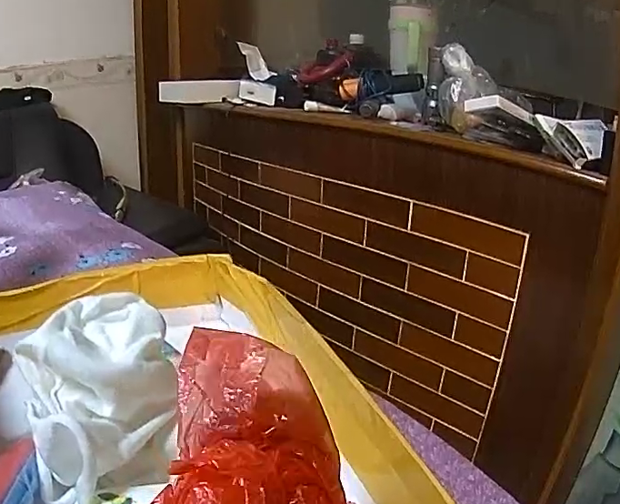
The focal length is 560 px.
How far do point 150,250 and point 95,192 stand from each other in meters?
1.255

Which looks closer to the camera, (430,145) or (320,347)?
(320,347)

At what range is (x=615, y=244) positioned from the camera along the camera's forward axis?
69.0 cm

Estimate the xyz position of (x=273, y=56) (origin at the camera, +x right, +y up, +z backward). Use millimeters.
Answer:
(-84, 545, -1482)

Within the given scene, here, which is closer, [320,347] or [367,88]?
[320,347]

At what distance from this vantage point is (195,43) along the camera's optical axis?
1.515 metres

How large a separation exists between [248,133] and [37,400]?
3.605 feet

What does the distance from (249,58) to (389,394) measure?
0.793 meters

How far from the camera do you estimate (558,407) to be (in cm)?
79.4

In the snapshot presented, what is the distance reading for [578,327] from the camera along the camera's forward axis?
2.470ft

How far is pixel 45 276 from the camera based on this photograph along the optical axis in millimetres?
423

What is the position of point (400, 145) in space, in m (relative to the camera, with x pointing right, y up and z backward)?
(0.150, 0.181, -0.911)

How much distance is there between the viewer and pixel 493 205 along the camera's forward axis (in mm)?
813

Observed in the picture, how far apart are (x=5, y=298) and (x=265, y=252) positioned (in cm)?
93.3

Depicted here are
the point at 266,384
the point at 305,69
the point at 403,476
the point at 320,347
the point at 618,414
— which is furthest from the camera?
the point at 305,69

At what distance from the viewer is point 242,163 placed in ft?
4.128

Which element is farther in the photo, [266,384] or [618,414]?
[618,414]

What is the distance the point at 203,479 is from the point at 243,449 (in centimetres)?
1.0

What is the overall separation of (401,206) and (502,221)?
0.602ft

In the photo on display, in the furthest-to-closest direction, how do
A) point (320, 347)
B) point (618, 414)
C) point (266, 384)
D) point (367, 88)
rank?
1. point (367, 88)
2. point (618, 414)
3. point (320, 347)
4. point (266, 384)

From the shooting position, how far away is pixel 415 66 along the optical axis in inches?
42.75

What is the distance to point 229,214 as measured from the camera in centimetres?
133.0

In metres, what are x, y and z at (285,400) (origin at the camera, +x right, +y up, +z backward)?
(-0.005, -0.031, -0.114)
